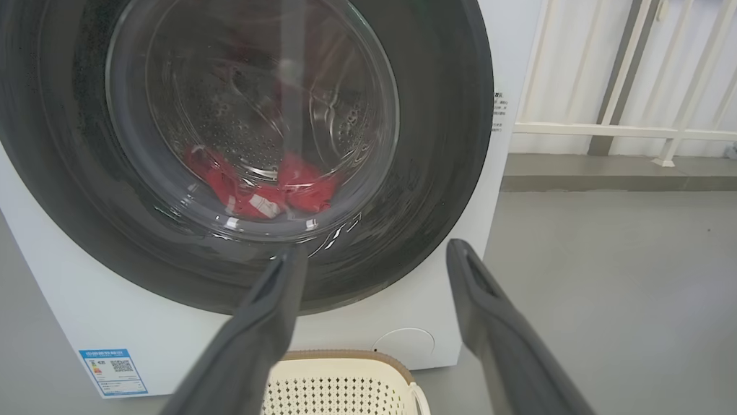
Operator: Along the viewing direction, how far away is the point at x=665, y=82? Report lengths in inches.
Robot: The point at x=665, y=82 sits about 56.1 in away.
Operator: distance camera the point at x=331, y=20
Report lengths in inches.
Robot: Approximately 14.6 in.
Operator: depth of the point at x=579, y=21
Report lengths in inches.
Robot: 52.2 in or so.
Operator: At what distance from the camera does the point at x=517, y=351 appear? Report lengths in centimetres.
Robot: It's 6.4 cm away.
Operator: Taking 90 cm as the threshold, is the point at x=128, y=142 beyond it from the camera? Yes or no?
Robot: no
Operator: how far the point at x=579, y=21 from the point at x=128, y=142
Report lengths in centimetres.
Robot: Approximately 157.9 cm.
